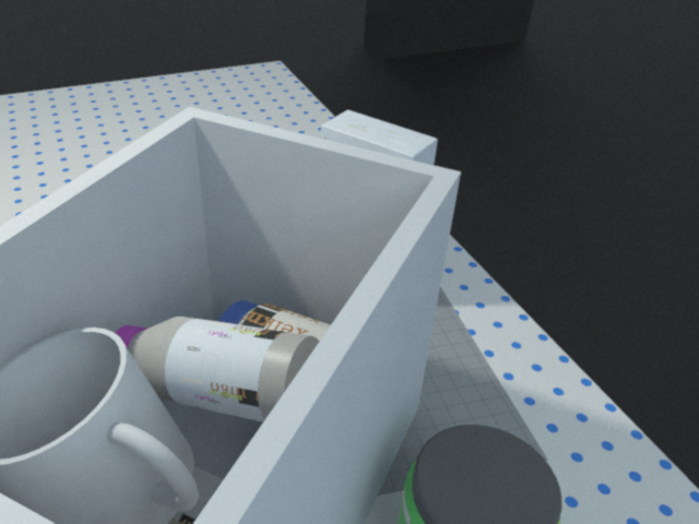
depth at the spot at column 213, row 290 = 54.1cm.
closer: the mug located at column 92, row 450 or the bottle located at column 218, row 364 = The mug.
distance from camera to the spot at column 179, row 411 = 51.3cm.
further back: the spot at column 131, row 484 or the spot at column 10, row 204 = The spot at column 10, row 204.
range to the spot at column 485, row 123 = 267.4cm.
